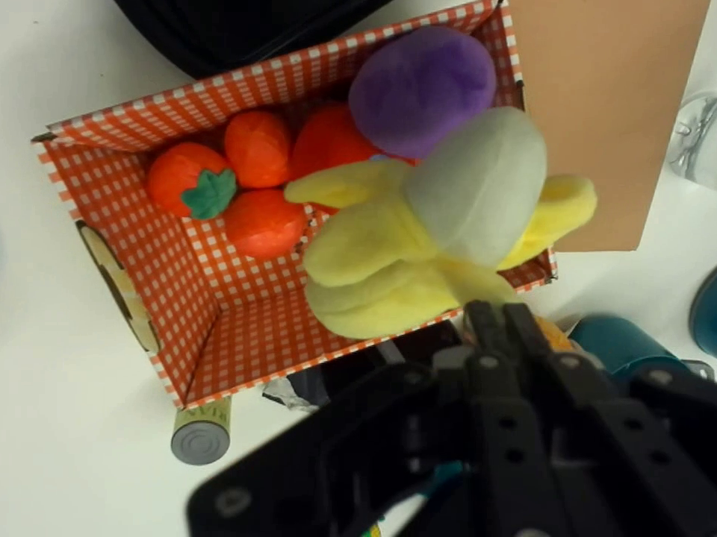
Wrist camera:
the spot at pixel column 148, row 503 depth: 52.5 cm
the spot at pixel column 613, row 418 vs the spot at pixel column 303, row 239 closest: The spot at pixel column 613, row 418
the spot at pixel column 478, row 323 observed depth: 14.8 cm
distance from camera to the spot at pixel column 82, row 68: 36.8 cm
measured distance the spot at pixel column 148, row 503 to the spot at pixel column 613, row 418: 52.8 cm
